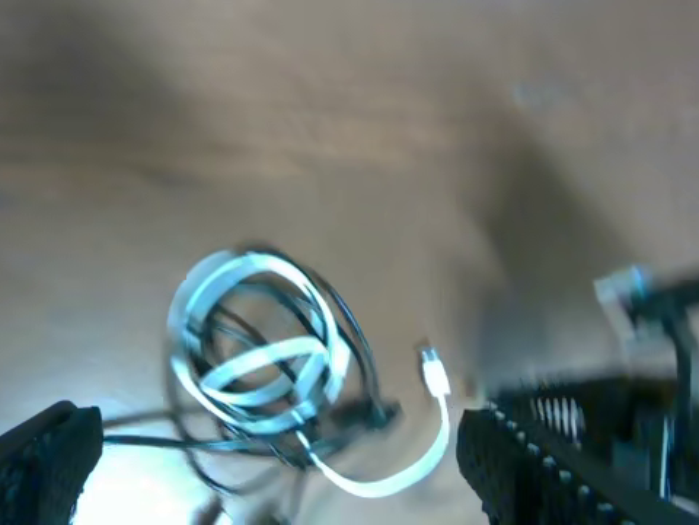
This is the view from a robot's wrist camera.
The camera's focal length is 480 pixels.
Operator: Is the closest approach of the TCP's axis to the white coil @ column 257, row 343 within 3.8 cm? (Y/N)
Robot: N.
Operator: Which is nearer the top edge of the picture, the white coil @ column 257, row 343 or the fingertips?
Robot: The white coil @ column 257, row 343 is nearer the top of the picture than the fingertips.
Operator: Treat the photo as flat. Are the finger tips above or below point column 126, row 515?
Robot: In the photo, the finger tips are above point column 126, row 515.
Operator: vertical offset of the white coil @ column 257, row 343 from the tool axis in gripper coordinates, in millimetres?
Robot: Go 90 mm down.
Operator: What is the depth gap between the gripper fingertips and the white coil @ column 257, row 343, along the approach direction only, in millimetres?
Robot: About 154 mm along the axis.
